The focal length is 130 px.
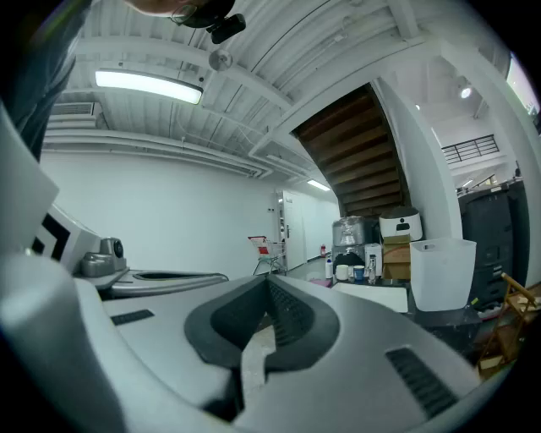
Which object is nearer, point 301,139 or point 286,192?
point 301,139

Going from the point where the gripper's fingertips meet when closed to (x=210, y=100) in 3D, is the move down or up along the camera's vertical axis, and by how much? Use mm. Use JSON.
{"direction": "up", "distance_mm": 1483}

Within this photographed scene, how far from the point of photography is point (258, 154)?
2404mm

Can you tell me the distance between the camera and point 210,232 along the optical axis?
2062 mm

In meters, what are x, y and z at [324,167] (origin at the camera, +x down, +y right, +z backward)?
(-0.847, 1.020, -2.164)

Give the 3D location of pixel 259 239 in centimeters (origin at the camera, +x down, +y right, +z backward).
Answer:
(51.6, -18.7, -241.5)

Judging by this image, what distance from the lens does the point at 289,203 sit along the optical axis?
3.330 metres

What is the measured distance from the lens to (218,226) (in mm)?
2174

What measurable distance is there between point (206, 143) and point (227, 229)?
1.663 meters

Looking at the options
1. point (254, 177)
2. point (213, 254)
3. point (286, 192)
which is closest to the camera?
point (213, 254)

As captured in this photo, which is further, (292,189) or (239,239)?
(292,189)

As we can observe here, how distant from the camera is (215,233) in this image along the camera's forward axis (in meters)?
2.107

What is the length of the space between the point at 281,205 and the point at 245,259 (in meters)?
1.540

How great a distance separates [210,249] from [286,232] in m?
1.751

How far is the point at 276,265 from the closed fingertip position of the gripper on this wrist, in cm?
289.2

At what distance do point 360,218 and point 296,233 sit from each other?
1855 mm

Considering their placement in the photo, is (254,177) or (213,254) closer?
(213,254)

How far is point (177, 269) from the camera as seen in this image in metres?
1.616

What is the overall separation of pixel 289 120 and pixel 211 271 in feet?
8.524

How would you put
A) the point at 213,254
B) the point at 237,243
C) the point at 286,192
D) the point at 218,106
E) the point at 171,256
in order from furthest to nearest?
the point at 286,192, the point at 237,243, the point at 213,254, the point at 171,256, the point at 218,106

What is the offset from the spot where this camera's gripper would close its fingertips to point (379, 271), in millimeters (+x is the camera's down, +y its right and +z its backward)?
(575, 1198, -943)

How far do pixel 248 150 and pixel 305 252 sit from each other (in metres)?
3.076

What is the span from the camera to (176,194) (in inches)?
70.50

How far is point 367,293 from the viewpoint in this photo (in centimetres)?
56.0

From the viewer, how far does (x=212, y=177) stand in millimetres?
2247

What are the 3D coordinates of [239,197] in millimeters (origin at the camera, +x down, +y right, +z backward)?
(-317, -595, -2554)

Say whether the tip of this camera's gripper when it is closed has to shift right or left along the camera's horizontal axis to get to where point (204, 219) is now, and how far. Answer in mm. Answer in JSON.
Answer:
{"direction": "left", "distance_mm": 1091}
